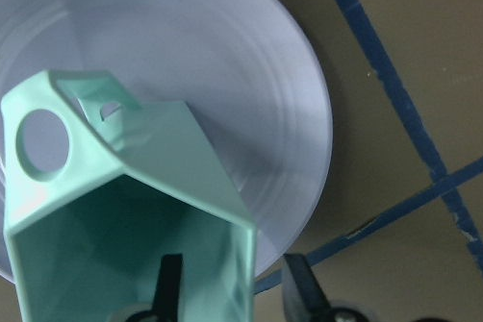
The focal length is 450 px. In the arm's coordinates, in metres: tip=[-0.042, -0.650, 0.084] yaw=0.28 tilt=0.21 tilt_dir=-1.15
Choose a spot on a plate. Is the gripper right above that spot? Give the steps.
Plate: pixel (149, 9)
Where the gripper would land: (232, 281)
Error right in the picture ≈ -0.030 m
Error up in the picture ≈ 0.090 m
Picture right, in the arm's axes = (cos(yaw), sin(yaw)) = (cos(0.28), sin(0.28)) = (0.961, 0.276)
Picture up, in the arm's axes = (-sin(yaw), cos(yaw)) = (-0.276, 0.961)
Move = error right · picture right + error up · picture up = -0.030 · (0.961, 0.276) + 0.090 · (-0.276, 0.961) = (-0.054, 0.078) m
Target = tip + move = (-0.042, -0.650) + (-0.054, 0.078) = (-0.096, -0.572) m
Distance to move = √((-0.054)² + 0.078²) = 0.095 m
Lined up (within 0.02 m)? 0.095 ≥ 0.02, so no
